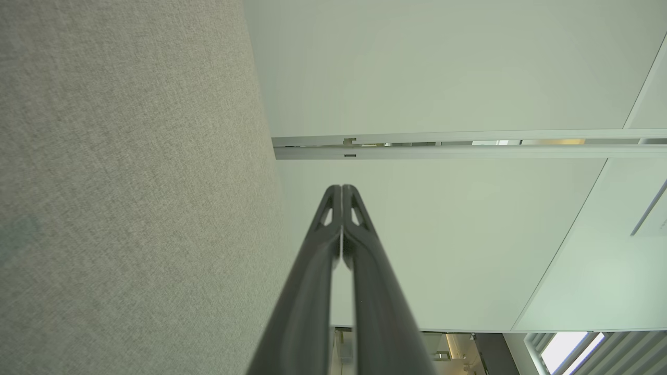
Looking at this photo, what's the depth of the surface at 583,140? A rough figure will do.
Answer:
28 in
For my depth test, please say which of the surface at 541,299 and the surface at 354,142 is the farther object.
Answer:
The surface at 541,299
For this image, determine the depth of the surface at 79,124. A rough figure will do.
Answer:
5 in
